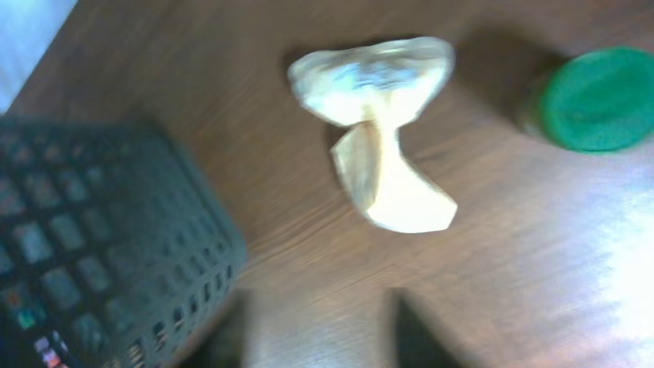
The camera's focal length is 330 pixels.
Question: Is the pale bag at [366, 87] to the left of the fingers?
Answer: no

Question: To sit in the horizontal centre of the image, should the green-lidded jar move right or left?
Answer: left

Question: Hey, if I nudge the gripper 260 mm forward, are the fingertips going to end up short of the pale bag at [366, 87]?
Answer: no

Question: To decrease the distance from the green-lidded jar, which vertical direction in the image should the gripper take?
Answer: up

